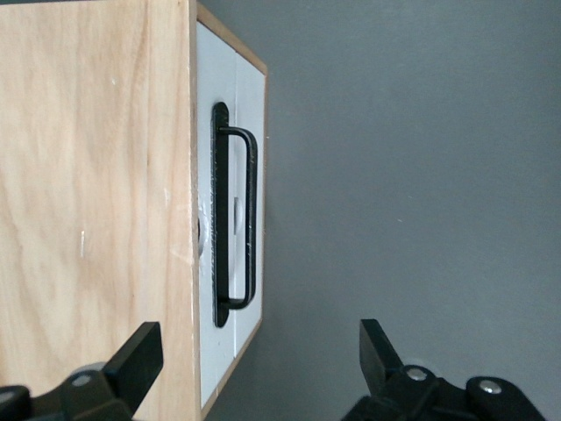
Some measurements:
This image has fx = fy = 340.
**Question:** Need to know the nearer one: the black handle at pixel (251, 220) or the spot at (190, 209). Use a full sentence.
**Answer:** The nearer to the camera, of the black handle at pixel (251, 220) and the spot at (190, 209), is the spot at (190, 209).

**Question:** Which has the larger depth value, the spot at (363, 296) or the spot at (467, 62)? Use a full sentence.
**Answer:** Checking the spot at (363, 296) against the spot at (467, 62), the farther from the camera turns out to be the spot at (363, 296).

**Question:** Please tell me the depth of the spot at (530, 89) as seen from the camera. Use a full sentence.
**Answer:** The camera sees the spot at (530, 89) at a depth of 14.7 inches.

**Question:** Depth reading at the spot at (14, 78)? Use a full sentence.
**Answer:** From where the picture was taken, the spot at (14, 78) is about 10.6 inches away.

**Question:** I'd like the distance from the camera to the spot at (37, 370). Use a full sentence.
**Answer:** The distance from the camera to the spot at (37, 370) is 12.6 inches.

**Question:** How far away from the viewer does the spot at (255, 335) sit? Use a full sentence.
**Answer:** From the lens, the spot at (255, 335) is about 19.8 inches away.

